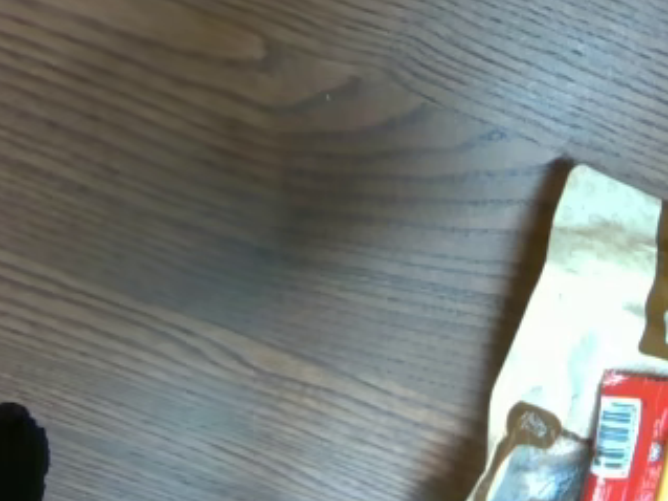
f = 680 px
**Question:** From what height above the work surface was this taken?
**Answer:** About 280 mm.

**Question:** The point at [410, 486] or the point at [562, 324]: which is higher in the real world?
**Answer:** The point at [562, 324].

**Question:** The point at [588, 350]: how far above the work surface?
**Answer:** About 35 mm.

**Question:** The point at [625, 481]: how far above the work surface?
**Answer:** About 41 mm.

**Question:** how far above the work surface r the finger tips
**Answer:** About 194 mm.

